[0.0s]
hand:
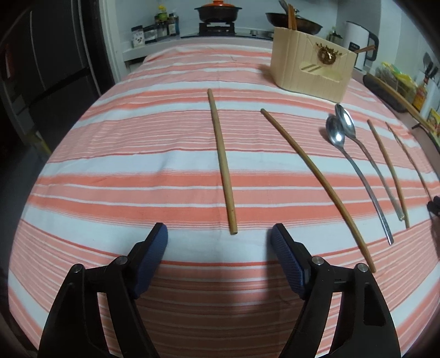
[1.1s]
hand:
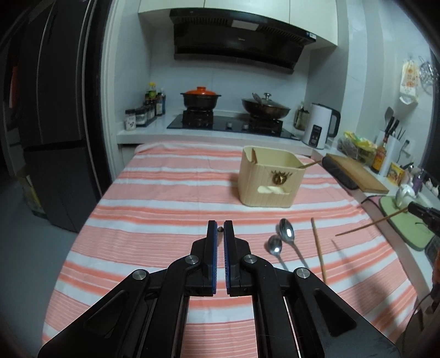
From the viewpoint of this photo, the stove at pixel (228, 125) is 887 millimeters away.
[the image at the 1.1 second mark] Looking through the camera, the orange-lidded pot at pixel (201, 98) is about 888 millimeters away.
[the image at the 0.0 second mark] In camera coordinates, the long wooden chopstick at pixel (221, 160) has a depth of 160 millimeters.
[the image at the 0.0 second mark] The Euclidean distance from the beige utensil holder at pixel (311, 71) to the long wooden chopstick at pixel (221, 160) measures 259 millimeters.
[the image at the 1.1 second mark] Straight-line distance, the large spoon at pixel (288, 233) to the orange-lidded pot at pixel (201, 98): 841 millimeters.
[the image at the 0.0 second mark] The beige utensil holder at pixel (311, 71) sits 231 millimeters from the camera.
